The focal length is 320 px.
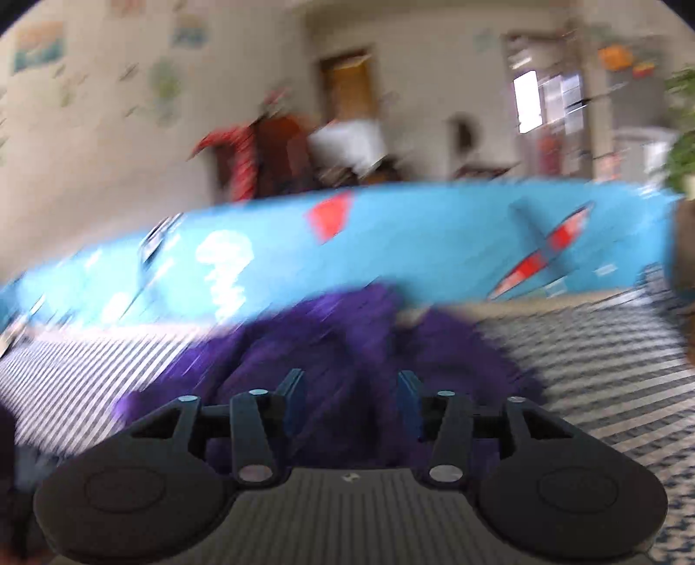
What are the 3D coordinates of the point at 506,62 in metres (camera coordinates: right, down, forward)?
(1.800, -2.746, 2.625)

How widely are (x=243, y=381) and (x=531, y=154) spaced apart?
13.209 ft

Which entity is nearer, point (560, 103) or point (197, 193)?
point (197, 193)

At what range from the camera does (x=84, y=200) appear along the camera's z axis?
3.618 feet

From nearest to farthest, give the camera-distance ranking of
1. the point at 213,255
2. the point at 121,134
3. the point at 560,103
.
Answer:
1. the point at 213,255
2. the point at 121,134
3. the point at 560,103

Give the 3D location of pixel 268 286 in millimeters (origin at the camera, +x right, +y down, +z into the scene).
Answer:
(-118, -23, 462)

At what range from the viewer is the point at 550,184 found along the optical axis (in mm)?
376

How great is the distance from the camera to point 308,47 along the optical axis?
2574mm

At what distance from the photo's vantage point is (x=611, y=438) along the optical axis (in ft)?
0.630

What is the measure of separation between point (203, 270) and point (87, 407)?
28.8 cm

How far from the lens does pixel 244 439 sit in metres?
0.067

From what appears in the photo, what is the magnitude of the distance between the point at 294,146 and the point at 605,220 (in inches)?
52.31

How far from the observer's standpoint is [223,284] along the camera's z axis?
18.67 inches

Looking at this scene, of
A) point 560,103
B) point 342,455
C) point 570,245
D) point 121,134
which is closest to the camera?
point 342,455

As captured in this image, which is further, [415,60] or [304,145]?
[415,60]

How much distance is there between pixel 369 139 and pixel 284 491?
190.2 centimetres

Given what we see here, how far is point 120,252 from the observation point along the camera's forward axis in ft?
1.658

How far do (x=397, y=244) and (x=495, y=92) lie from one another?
3737 mm

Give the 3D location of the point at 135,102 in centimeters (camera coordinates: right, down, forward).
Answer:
(-117.0, -108.7, 122.4)

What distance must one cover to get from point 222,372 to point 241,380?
0.034m

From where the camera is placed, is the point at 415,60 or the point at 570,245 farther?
the point at 415,60

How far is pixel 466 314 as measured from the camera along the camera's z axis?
398mm

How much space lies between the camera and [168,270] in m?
0.486
